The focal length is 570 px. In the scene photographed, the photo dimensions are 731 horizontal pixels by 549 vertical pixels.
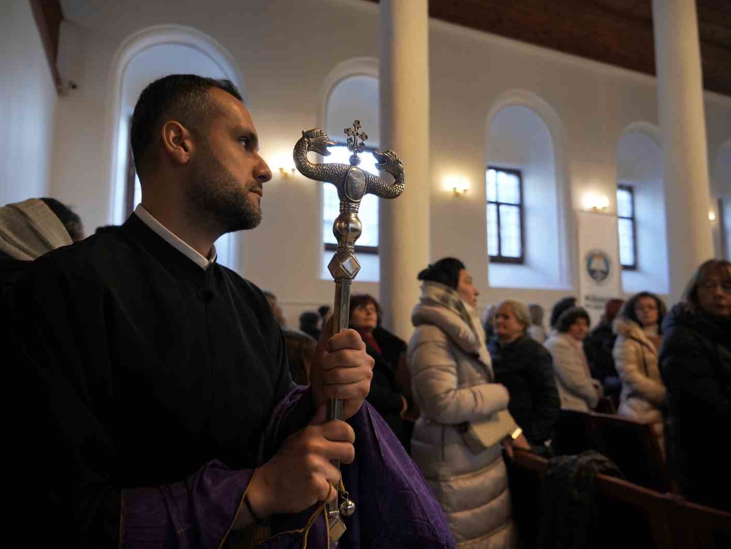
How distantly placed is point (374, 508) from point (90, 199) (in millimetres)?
6714

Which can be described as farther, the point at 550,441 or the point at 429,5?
the point at 429,5

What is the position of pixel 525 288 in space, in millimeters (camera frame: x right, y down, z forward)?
(2553, 226, 9182)

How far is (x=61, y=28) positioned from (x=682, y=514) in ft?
24.6

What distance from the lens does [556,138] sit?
32.6 ft

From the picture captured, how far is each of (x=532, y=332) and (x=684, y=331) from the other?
3.96m

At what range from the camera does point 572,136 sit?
9.87 metres

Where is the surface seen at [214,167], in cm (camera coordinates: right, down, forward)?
(-29, -20, 108)

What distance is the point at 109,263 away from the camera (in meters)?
0.95

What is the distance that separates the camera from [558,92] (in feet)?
32.6

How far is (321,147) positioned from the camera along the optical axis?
99 centimetres

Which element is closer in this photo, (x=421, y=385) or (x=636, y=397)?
(x=421, y=385)

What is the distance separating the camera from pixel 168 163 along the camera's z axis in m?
1.10

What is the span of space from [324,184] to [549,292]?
13.4 ft

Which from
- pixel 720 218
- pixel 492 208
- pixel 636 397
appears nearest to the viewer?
pixel 636 397

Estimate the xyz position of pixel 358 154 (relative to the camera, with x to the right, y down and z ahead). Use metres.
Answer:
(-0.01, -0.22, 1.03)

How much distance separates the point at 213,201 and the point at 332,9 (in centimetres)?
815

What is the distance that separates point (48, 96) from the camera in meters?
5.99

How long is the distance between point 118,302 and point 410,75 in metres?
4.96

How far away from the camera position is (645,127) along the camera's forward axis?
35.0ft

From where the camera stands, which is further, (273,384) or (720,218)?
(720,218)

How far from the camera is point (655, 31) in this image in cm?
769

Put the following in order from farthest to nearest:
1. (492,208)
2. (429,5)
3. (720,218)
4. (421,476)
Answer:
(720,218)
(492,208)
(429,5)
(421,476)
